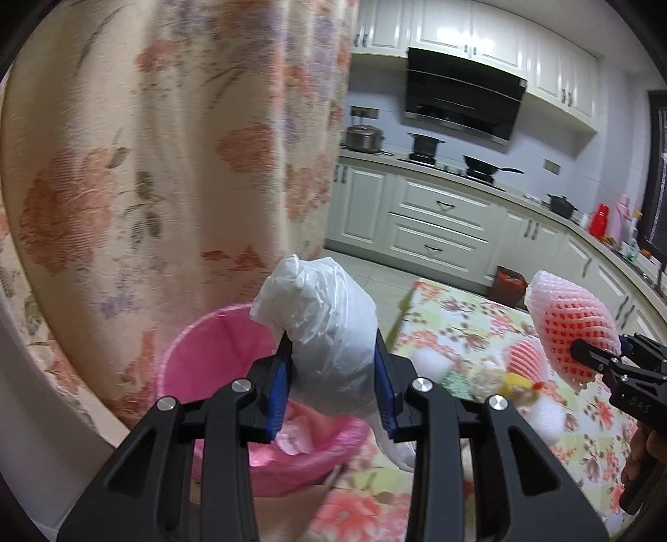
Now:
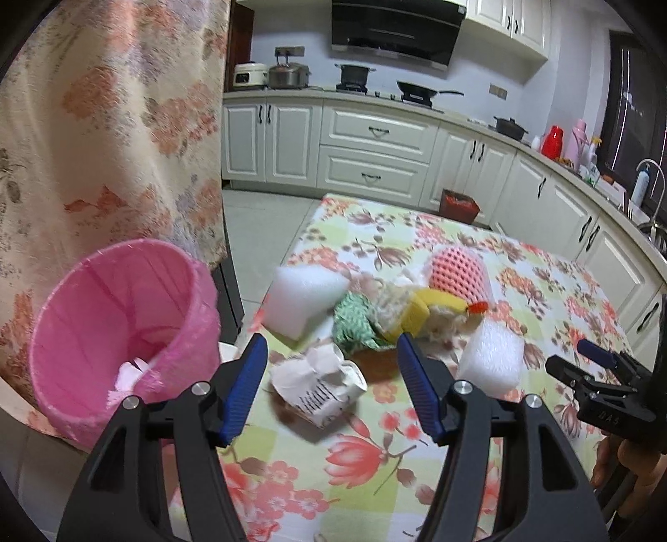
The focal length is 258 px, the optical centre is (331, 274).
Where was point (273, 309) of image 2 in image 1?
hidden
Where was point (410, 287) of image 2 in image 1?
[498, 371]
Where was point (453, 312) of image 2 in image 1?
[524, 390]
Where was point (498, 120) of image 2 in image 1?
[551, 197]
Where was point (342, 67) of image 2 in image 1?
[415, 137]
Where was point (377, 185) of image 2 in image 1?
[437, 257]
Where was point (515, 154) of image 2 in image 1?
[564, 233]
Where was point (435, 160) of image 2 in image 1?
[493, 237]
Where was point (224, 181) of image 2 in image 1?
hidden
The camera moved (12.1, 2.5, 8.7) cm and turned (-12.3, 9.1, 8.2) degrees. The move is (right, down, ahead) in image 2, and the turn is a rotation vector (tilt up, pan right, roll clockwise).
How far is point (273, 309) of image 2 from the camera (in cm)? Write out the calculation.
Same point in image 1: hidden, so can't triangulate
Depth by eye ≈ 26.7 cm
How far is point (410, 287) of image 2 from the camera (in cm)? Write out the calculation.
Same point in image 1: (498, 371)
Lens distortion: too large to triangulate
Depth by eye ≈ 28.4 cm
